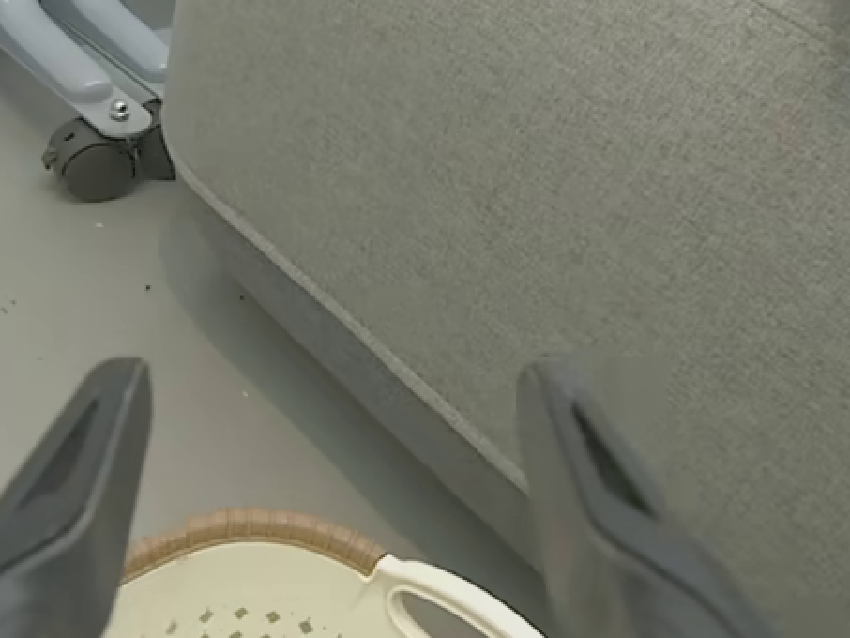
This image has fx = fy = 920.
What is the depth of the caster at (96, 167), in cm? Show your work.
True size ≈ 6.5 cm
Opposite edges: (50, 144), (134, 186)
Size in the image = √((134 - 50)² + (186 - 144)²) = 94 px
Distance from the camera = focal length · true size / size in the image = 920 · 6.5 / 94 = 63.6 cm
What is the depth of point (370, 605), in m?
0.330
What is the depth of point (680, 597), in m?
0.074
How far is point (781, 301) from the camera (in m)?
0.296
